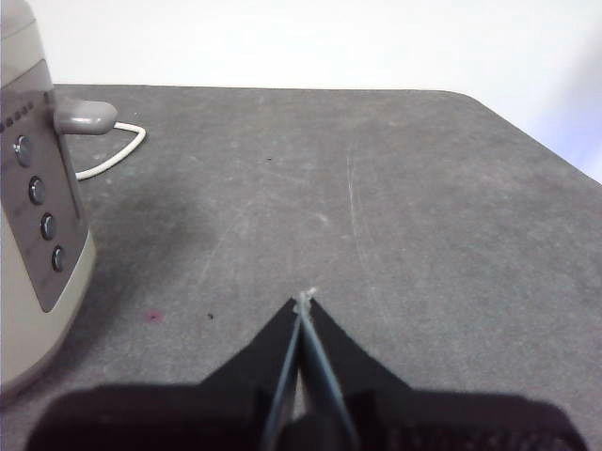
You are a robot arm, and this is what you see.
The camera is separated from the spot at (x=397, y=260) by 35 centimeters.
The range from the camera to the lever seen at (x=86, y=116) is 22 centimeters.
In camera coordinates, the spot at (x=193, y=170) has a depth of 46 centimeters.
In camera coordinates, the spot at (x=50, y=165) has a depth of 22 centimeters.
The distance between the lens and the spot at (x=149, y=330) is 27 centimeters.
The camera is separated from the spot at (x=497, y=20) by 70 centimeters.
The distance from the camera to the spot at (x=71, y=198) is 25 centimeters.
